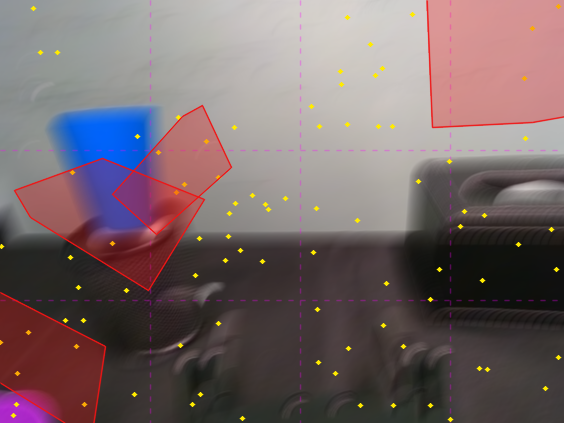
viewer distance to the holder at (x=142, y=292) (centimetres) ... 24.0
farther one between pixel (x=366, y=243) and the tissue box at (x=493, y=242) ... pixel (x=366, y=243)
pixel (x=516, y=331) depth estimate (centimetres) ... 26.2
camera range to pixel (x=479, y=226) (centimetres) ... 23.9
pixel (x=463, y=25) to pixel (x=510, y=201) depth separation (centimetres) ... 29.8
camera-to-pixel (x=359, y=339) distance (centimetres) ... 26.9
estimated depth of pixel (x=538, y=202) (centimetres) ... 25.2
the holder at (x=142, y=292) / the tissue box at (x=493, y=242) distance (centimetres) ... 24.8
